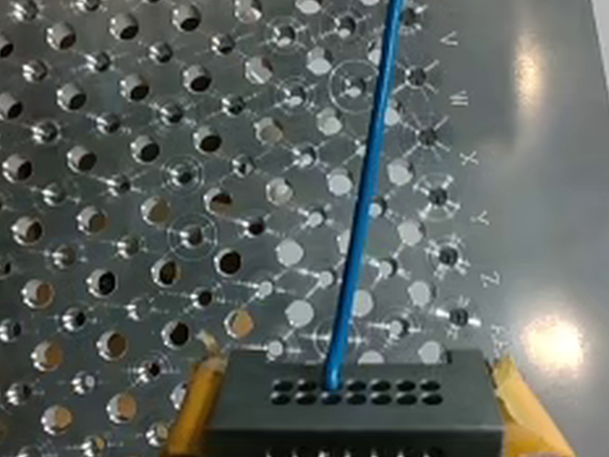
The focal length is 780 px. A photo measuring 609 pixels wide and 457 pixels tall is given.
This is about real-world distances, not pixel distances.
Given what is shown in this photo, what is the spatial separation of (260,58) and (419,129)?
0.186 feet

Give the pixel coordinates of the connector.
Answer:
(351, 419)

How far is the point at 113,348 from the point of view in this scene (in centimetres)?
25.1

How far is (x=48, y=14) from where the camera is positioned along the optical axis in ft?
0.859

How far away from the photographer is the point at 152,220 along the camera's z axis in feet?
0.835

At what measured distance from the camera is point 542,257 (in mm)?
254

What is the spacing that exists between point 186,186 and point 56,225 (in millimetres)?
43

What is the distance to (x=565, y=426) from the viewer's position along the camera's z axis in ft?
0.811

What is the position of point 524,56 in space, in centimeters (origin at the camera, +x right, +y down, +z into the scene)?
(7.3, -5.7, 26.2)

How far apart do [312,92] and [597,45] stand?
0.096 m

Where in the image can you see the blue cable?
(364, 181)

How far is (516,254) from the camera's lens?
254 millimetres

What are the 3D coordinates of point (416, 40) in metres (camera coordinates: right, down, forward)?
(0.037, -0.062, 0.262)

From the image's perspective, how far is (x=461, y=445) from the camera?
102 millimetres

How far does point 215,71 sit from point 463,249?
9.9 centimetres

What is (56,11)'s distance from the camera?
0.859 ft
